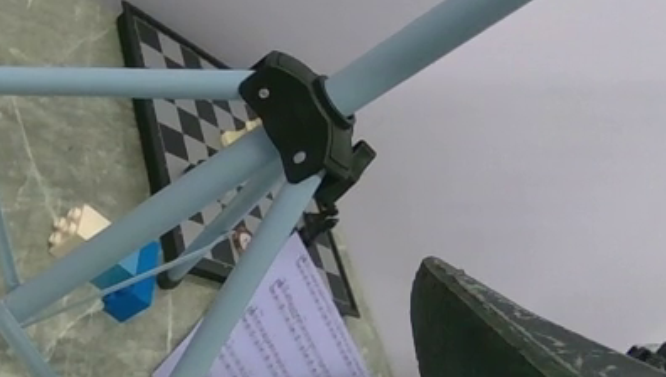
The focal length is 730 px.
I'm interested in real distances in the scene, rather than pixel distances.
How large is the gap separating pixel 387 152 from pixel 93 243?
70.8 centimetres

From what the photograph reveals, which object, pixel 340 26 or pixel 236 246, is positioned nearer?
pixel 236 246

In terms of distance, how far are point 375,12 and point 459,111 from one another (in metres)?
0.175

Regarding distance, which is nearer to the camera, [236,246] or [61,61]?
[61,61]

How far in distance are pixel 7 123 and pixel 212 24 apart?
35.6 cm

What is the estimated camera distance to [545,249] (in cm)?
89.9

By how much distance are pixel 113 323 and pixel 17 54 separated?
24.4 cm

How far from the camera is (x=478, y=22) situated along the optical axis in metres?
0.293

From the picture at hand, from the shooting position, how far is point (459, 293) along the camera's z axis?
0.404ft

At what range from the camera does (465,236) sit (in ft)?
3.118

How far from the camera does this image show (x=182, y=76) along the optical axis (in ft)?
1.015

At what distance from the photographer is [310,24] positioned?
2.981 feet

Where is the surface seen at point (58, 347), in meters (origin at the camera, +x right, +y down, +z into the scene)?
(-0.185, 0.107, 0.468)

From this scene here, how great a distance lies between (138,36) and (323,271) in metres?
0.339

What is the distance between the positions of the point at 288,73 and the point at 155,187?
0.371m

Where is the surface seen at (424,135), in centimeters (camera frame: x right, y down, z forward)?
(11.9, -7.2, 101.2)

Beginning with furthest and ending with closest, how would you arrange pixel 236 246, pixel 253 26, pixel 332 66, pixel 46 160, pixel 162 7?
pixel 332 66 → pixel 253 26 → pixel 162 7 → pixel 236 246 → pixel 46 160

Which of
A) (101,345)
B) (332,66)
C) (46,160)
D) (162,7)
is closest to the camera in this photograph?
(101,345)

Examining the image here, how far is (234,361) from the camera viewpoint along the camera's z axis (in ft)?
2.085

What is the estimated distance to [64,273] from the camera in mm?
361

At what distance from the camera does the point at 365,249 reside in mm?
1011

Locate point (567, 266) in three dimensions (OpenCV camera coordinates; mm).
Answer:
(265, 90, 884)
